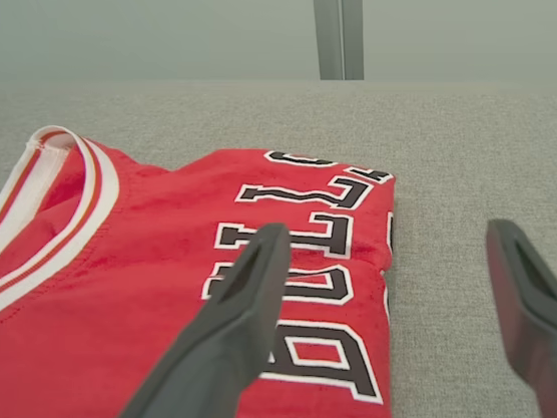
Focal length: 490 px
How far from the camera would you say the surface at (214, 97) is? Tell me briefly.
About 443 millimeters.

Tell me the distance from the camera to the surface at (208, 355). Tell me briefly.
I'd estimate 78 millimeters.

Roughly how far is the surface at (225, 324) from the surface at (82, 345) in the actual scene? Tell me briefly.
Straight line: 145 millimeters.

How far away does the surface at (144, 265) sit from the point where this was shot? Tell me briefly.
Depth: 235 millimeters.

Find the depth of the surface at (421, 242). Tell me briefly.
263 millimeters from the camera.

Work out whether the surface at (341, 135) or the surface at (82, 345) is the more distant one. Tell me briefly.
Farther: the surface at (341, 135)

